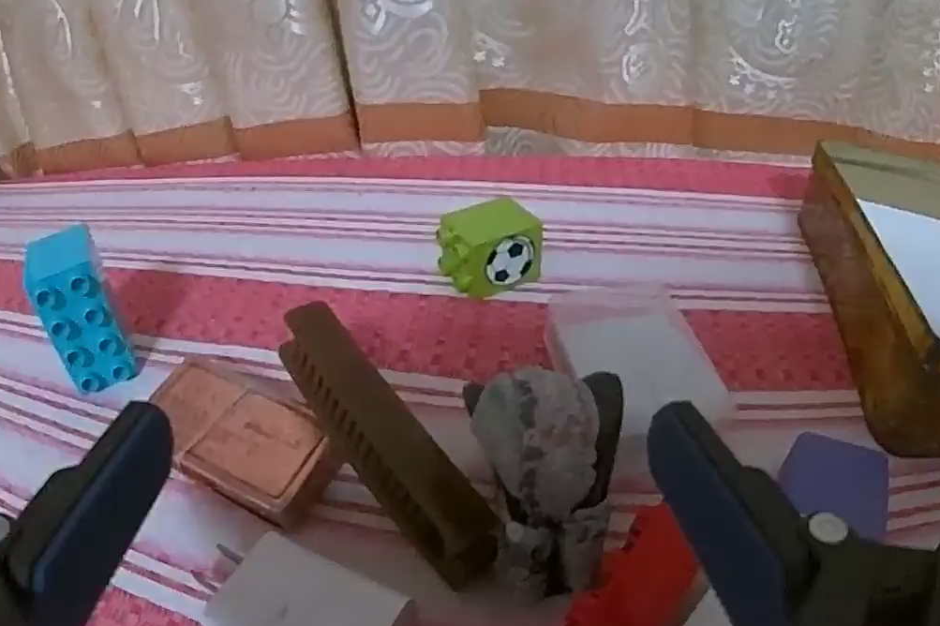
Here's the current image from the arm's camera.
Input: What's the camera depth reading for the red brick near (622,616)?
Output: 4.2 inches.
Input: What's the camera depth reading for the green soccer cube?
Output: 10.0 inches.
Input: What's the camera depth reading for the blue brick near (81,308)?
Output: 8.1 inches.
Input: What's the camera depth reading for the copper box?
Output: 7.0 inches.
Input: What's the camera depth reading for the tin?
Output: 6.5 inches.
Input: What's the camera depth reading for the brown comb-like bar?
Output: 6.0 inches.
